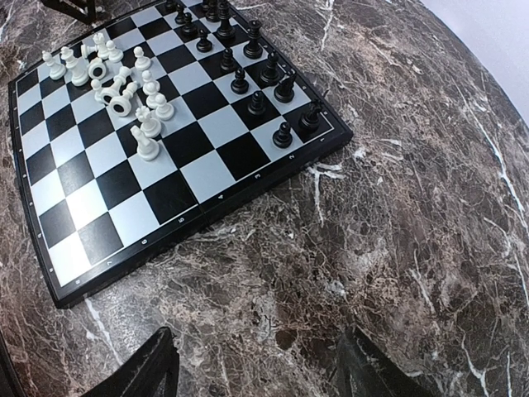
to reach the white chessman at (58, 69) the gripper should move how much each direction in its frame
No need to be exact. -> left by 212mm; up by 113mm; forward by 202mm
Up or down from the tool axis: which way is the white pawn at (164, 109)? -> up
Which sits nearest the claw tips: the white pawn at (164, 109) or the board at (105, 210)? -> the board
